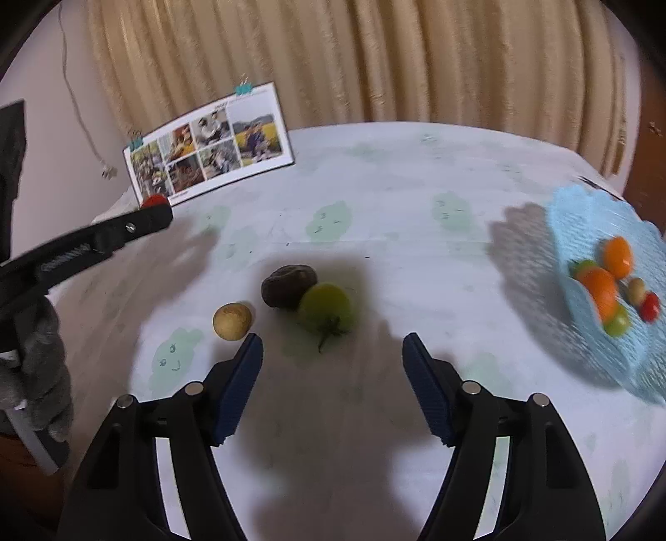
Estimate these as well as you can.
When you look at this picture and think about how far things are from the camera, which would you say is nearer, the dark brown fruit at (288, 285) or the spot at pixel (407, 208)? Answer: The dark brown fruit at (288, 285).
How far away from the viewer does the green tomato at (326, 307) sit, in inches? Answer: 5.6 in.
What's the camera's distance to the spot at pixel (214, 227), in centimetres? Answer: 28.2 cm.
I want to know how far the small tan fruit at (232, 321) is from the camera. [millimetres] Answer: 156 mm.
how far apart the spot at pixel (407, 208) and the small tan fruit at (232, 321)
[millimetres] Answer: 187 mm.
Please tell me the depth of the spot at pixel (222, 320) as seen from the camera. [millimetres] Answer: 155 mm.
